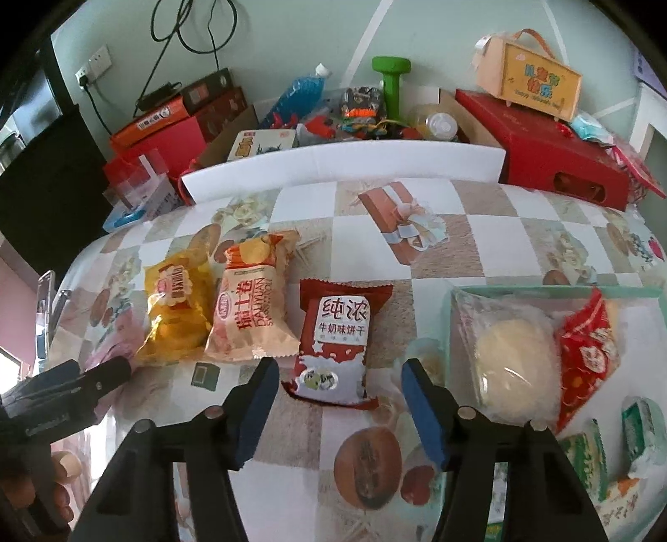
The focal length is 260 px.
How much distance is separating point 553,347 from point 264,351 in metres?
0.166

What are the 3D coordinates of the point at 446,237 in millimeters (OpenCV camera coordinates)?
(95, -30, 201)

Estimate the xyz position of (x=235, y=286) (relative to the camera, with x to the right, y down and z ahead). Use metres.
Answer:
(-0.061, 0.009, 0.154)

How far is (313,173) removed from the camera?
27.6 cm

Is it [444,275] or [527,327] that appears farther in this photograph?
[444,275]

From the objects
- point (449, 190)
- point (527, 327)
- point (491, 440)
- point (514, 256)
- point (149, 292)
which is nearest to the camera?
point (491, 440)

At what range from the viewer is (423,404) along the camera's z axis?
80mm

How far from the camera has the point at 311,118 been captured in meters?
0.398

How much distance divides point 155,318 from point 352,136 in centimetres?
36.1

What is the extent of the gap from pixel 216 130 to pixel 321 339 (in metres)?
0.429

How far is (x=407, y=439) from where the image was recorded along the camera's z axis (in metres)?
0.122

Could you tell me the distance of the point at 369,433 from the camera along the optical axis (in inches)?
5.02

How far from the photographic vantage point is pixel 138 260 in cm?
24.6

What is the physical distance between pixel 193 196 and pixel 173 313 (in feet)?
0.732

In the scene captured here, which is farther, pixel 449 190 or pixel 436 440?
pixel 449 190

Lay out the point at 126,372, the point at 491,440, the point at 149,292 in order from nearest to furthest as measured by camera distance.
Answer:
1. the point at 491,440
2. the point at 126,372
3. the point at 149,292

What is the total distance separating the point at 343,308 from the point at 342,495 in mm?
115

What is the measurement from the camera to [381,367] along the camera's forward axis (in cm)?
15.2

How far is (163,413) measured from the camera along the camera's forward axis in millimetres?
145

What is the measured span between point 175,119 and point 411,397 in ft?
1.632

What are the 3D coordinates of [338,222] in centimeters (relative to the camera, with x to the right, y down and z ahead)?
(0.4, -4.2, 22.4)

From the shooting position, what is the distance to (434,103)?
1.411 feet
